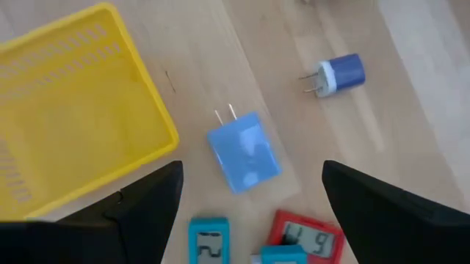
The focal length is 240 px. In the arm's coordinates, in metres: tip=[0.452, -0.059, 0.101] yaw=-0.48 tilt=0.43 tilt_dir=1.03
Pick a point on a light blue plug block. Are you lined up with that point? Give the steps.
Light blue plug block: pixel (244, 153)
Going straight down, the gripper lands at: (244, 160)
Offset right in the picture ~ 0.000 m
Offset up in the picture ~ 0.006 m
Picture right, in the arm's axes = (cos(yaw), sin(yaw)) = (cos(-0.48), sin(-0.48)) = (0.887, -0.462)
Picture up, in the arm's axes = (-sin(yaw), cos(yaw)) = (0.462, 0.887)
Move = offset right * picture right + offset up * picture up = 0.000 * (0.887, -0.462) + 0.006 * (0.462, 0.887) = (0.003, 0.005) m
Target = tip + move = (0.452, -0.059) + (0.003, 0.005) = (0.455, -0.054) m
Distance to move = sqrt(0.003**2 + 0.005**2) = 0.006 m
Lined up (within 0.02 m)? 0.006 < 0.02, so yes
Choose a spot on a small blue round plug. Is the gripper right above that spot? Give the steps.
Small blue round plug: pixel (339, 75)
Going straight down, the gripper lands at: (244, 160)
Offset right in the picture ~ 0.079 m
Offset up in the picture ~ 0.071 m
Picture right, in the arm's axes = (cos(yaw), sin(yaw)) = (cos(-0.48), sin(-0.48)) = (0.887, -0.462)
Picture up, in the arm's axes = (-sin(yaw), cos(yaw)) = (0.462, 0.887)
Move = offset right * picture right + offset up * picture up = 0.079 * (0.887, -0.462) + 0.071 * (0.462, 0.887) = (0.103, 0.026) m
Target = tip + move = (0.452, -0.059) + (0.103, 0.026) = (0.555, -0.033) m
Distance to move = sqrt(0.103**2 + 0.026**2) = 0.106 m
Lined up (within 0.02 m)? 0.106 >= 0.02, so no
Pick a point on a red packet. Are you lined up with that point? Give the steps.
Red packet: pixel (308, 236)
Going straight down, the gripper lands at: (244, 160)
Offset right in the picture ~ 0.057 m
Offset up in the picture ~ -0.067 m
Picture right, in the arm's axes = (cos(yaw), sin(yaw)) = (cos(-0.48), sin(-0.48)) = (0.887, -0.462)
Picture up, in the arm's axes = (-sin(yaw), cos(yaw)) = (0.462, 0.887)
Move = offset right * picture right + offset up * picture up = 0.057 * (0.887, -0.462) + (-0.067) * (0.462, 0.887) = (0.020, -0.086) m
Target = tip + move = (0.452, -0.059) + (0.020, -0.086) = (0.472, -0.145) m
Distance to move = sqrt(0.020**2 + (-0.086)**2) = 0.088 m
Lined up (within 0.02 m)? 0.088 >= 0.02, so no
